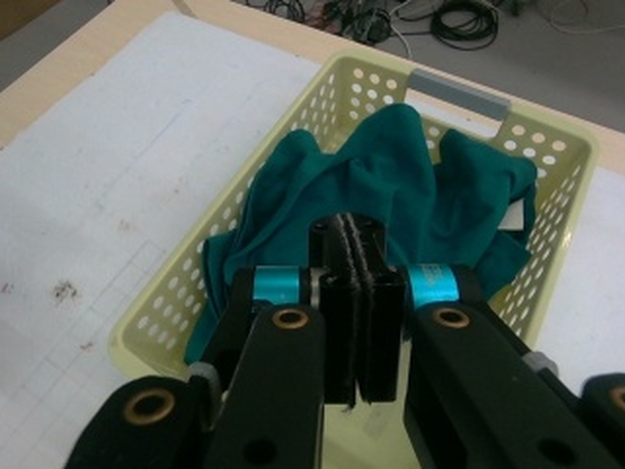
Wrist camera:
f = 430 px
**For point <274, 309> and point <262, 161>, whose distance to the camera is larger?**
Point <262, 161>.

**What's the camera depth reading for point <493, 157>?**
About 32.4 cm.

**From this vantage point, how far off is point <178, 204>?**
About 38.1 cm.

**What distance separates point <383, 204> from the camera?**
About 28.7 cm.

